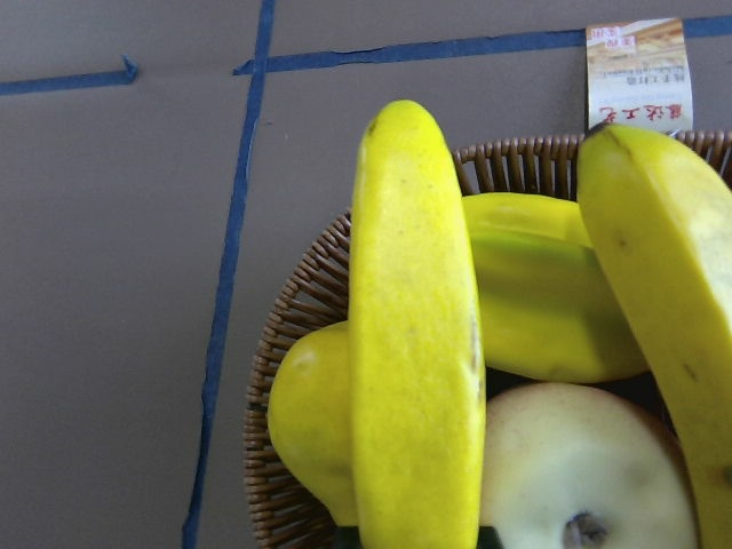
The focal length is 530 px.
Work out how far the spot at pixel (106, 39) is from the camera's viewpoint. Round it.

35cm

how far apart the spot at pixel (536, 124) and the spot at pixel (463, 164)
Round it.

6cm

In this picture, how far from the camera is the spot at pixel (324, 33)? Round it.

31cm

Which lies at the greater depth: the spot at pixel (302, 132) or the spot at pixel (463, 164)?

The spot at pixel (302, 132)

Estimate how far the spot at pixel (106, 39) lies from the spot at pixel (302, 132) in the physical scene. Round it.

17cm

